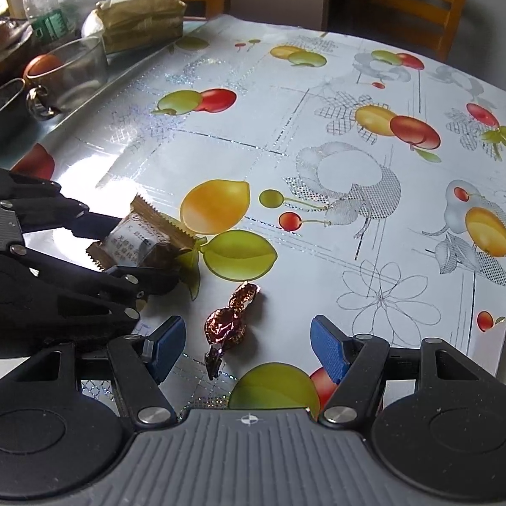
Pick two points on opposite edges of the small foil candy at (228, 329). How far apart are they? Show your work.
Actual span ≈ 2.4 cm
Opposite edges: (208, 316), (242, 338)
Span in pixels = √((242 - 208)² + (338 - 316)²) = 40 px
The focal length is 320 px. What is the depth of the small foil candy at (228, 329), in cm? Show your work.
Distance from the camera = focal length × actual span / span in pixels = 320 × 2.4 / 40 = 19.2 cm
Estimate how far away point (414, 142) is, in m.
0.284
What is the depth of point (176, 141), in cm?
29.3
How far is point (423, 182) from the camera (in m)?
0.254
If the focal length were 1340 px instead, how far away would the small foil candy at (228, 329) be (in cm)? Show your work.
Distance from the camera = focal length × actual span / span in pixels = 1340 × 2.4 / 40 = 80.4 cm
